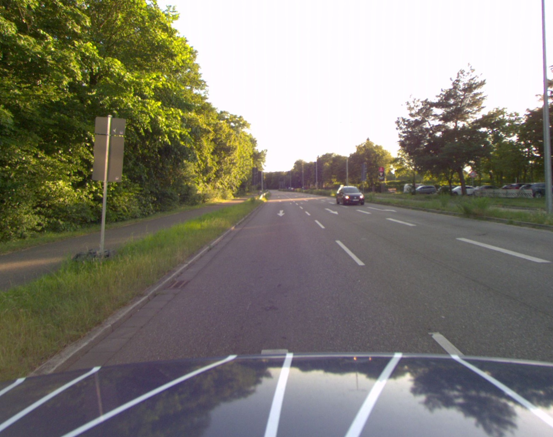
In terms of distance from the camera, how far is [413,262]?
22.5 feet

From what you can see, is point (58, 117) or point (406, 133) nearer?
point (58, 117)

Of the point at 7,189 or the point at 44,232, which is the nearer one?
the point at 7,189

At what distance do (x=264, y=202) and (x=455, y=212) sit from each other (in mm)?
23519

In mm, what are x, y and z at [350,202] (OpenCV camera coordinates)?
(6240, -1374, 26344)

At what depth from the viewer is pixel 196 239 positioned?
9983 mm

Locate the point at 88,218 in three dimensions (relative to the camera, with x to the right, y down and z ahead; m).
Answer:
(-6.93, -0.04, 12.29)

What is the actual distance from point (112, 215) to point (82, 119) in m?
4.20

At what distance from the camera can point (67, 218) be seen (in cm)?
1176

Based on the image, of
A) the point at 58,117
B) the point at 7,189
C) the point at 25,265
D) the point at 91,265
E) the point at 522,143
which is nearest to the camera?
the point at 91,265

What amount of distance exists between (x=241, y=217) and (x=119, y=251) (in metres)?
8.78

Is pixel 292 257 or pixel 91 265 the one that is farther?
pixel 292 257

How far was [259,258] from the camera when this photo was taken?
7.97 m

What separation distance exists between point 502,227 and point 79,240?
14.3 metres

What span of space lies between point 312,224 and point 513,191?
29667 millimetres

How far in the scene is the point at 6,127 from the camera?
27.8 ft

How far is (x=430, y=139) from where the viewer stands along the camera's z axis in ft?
114

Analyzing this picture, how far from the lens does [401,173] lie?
174ft

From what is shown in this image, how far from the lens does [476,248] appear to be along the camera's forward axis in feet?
26.1

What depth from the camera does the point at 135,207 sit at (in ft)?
53.1

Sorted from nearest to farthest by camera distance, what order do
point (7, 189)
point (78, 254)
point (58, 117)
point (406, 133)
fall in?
1. point (78, 254)
2. point (7, 189)
3. point (58, 117)
4. point (406, 133)

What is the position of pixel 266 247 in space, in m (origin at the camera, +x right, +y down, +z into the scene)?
(-0.24, 0.82, 9.28)

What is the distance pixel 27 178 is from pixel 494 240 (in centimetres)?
1395
